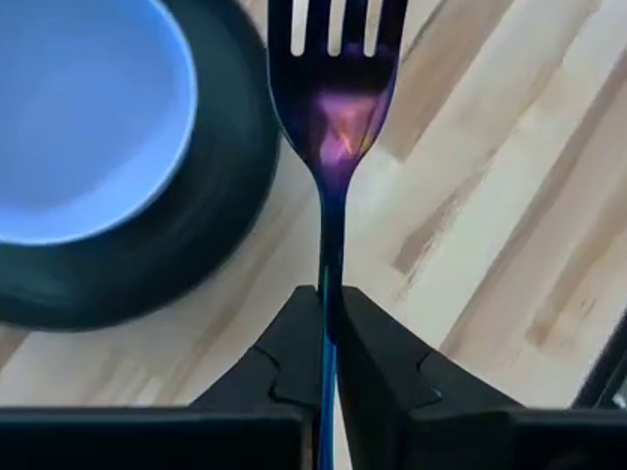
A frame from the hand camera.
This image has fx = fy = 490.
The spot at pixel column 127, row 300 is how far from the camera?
approximately 11.1 inches

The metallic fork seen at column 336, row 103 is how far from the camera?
approximately 4.0 inches

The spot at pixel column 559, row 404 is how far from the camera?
approximately 13.0 inches

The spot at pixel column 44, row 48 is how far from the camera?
approximately 10.4 inches

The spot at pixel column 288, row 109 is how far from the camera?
approximately 4.0 inches

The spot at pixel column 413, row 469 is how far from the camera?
approximately 2.1 inches

